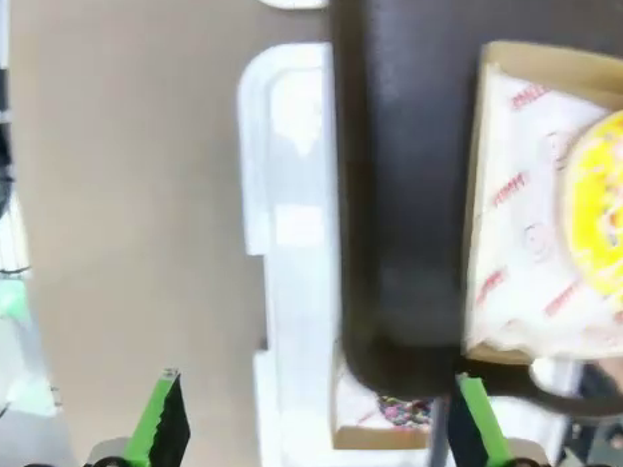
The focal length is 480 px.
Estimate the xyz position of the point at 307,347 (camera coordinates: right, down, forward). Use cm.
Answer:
(-0.4, 11.1, 46.4)

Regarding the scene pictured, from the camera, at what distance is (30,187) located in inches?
17.34

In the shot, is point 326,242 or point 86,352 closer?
point 326,242

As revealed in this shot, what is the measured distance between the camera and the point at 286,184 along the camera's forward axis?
422mm

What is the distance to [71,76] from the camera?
41.1 centimetres

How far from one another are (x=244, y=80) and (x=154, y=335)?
0.27 metres

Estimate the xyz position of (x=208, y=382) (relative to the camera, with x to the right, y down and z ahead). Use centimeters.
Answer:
(-10.9, 15.7, 48.9)

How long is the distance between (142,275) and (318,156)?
0.21 m

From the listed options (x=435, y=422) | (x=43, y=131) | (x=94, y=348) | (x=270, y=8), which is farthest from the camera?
(x=94, y=348)

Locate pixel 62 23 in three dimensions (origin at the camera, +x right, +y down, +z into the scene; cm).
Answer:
(-24.0, -20.8, 39.7)

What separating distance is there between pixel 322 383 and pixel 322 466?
0.352 ft

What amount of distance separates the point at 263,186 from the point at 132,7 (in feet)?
0.69

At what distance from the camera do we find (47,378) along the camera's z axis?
670 mm

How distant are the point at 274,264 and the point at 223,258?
5.2 centimetres

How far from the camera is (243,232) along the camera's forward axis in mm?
445

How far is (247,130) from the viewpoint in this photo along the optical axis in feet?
1.30

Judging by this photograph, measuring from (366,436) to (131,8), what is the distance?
486 millimetres

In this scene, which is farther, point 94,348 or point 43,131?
point 94,348

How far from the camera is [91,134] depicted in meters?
0.42

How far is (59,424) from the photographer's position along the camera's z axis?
1.56 meters

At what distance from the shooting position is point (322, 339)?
46.2 cm

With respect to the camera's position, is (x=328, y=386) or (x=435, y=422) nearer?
(x=435, y=422)

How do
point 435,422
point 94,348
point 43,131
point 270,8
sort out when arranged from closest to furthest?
1. point 435,422
2. point 270,8
3. point 43,131
4. point 94,348
